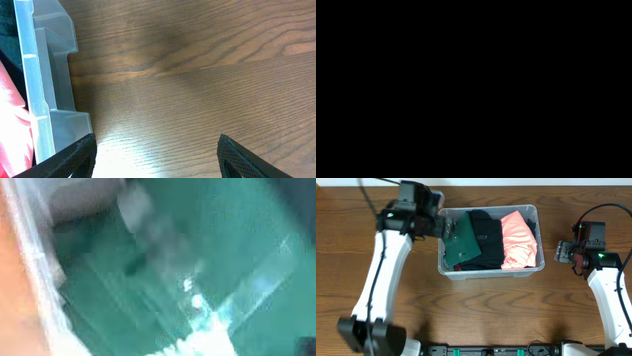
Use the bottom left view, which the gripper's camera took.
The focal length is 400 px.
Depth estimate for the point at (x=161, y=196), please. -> around 22.1 cm
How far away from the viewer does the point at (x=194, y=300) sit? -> around 22.1 cm
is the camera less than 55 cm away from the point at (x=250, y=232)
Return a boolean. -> true
